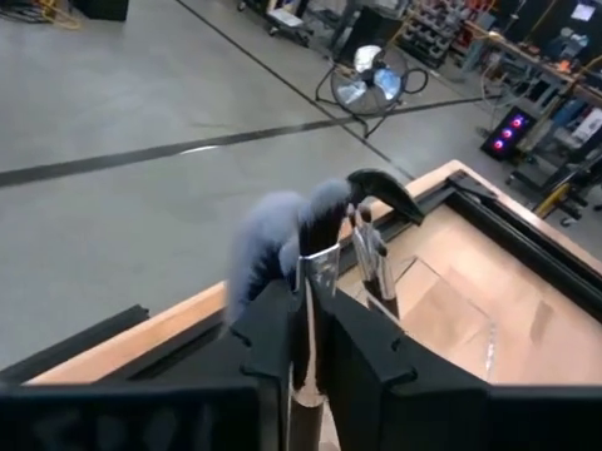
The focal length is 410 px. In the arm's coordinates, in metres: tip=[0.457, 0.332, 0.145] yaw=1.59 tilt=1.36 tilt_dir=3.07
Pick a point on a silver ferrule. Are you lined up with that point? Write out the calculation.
Silver ferrule: at (320, 268)
Going straight down, the gripper lands at: (309, 300)
Gap right in the image ≈ -0.003 m
Gap up in the image ≈ -0.001 m
Image right, in the arm's axes = (cos(yaw), sin(yaw)) = (cos(1.59), sin(1.59)) = (-0.019, 1.000)
Image up, in the arm's axes = (-sin(yaw), cos(yaw)) = (-1.000, -0.019)
Move = gap right * image right + gap up * image up = -0.003 * (-0.019, 1.000) + (-0.001) * (-1.000, -0.019) = (0.001, -0.003) m
Goal = tip + move = (0.457, 0.332) + (0.001, -0.003) = (0.458, 0.329) m
Length of the move = sqrt(0.001^2 + (-0.003)^2) = 0.003 m
Lined up (within 0.02 m)? 0.003 < 0.02, so yes
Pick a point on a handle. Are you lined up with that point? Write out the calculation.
Handle: at (304, 404)
Going straight down, the gripper lands at: (309, 300)
Gap right in the image ≈ 0.003 m
Gap up in the image ≈ -0.022 m
Image right, in the arm's axes = (cos(yaw), sin(yaw)) = (cos(1.59), sin(1.59)) = (-0.019, 1.000)
Image up, in the arm's axes = (-sin(yaw), cos(yaw)) = (-1.000, -0.019)
Move = gap right * image right + gap up * image up = 0.003 * (-0.019, 1.000) + (-0.022) * (-1.000, -0.019) = (0.022, 0.003) m
Goal = tip + move = (0.457, 0.332) + (0.022, 0.003) = (0.479, 0.335) m
Length of the move = sqrt(0.022^2 + 0.003^2) = 0.022 m
Lined up (within 0.02 m)? 0.022 >= 0.02, so no
